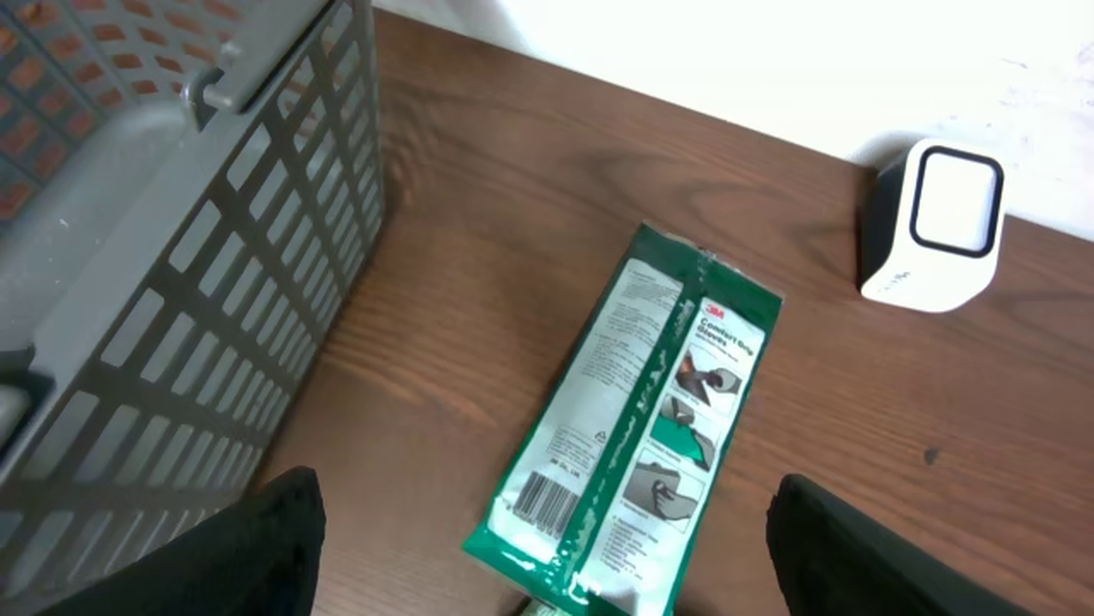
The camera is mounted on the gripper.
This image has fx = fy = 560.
[INFO] gripper opening for the barcode (inches): 1.3
[INFO] greater camera distance (the grey basket, the packet): packet
